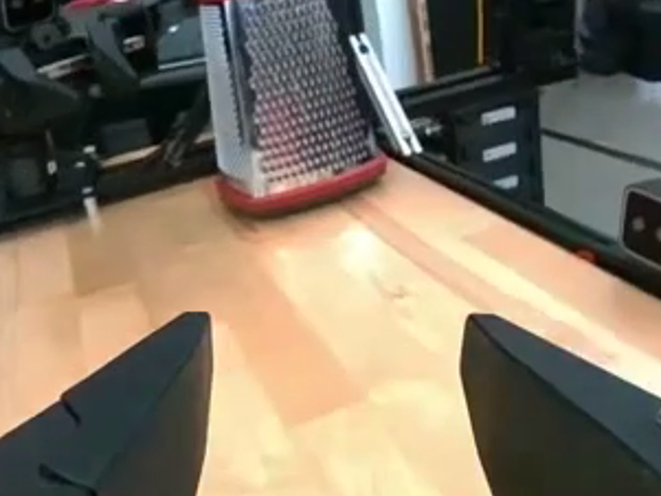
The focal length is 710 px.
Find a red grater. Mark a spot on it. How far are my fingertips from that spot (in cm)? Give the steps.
Where the fingertips would meet: pixel (335, 346), depth ≈ 11.0 cm
Red grater: pixel (299, 156), depth ≈ 62.9 cm
Forward = object depth - fingertip depth = 62.9 - 11.0 = 51.9 cm
Right of the fingertips ≈ 1.6 cm
Down from the fingertips ≈ -7.7 cm
Total distance = √(forward² + right² + down²) = √(51.9² + 1.6² + (-7.7)²) = 52.5 cm
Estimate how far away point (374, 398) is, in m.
0.380
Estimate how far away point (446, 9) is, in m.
3.094
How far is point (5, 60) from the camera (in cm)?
51.6
